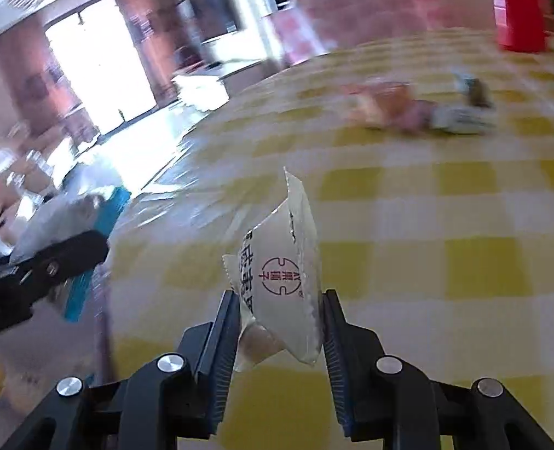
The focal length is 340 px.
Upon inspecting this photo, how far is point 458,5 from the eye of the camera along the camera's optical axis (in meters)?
1.085

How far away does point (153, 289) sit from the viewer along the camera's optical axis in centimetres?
28.3

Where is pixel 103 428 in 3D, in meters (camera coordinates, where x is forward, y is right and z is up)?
(0.062, -0.041, -0.049)

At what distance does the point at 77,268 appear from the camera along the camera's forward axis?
0.148 metres

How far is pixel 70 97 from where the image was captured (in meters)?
4.229

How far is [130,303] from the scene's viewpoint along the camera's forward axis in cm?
27.8

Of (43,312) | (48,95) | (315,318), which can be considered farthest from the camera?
(48,95)

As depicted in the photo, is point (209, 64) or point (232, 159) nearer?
point (232, 159)

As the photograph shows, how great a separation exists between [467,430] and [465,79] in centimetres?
44.6

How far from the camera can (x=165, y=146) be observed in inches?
131.89

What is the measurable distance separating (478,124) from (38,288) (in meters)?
0.431

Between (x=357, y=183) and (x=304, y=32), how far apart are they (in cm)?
114.0

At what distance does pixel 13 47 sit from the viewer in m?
3.394

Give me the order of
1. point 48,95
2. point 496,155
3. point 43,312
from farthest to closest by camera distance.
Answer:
1. point 48,95
2. point 43,312
3. point 496,155

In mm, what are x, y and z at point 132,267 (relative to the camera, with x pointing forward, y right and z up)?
(321, -147, -44)

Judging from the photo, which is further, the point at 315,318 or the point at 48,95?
the point at 48,95

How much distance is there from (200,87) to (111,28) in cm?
226.0

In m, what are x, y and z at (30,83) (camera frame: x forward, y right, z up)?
(3.788, -3.765, 2.126)

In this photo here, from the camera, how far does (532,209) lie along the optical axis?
0.219 meters

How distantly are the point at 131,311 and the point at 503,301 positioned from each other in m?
0.285

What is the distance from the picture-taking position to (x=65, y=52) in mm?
3918

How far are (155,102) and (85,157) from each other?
1467mm

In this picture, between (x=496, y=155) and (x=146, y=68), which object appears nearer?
(x=496, y=155)
